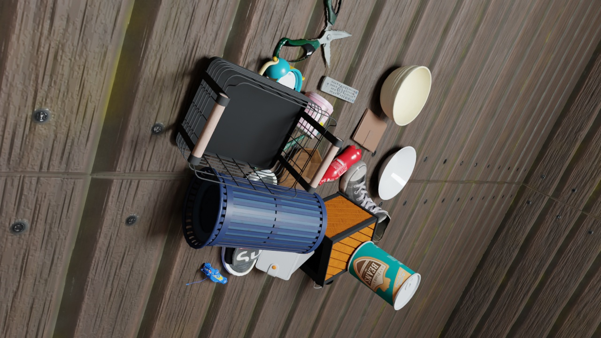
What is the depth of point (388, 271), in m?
0.997
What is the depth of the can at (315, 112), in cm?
87.3
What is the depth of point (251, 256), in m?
0.889
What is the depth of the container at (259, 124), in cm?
70.6
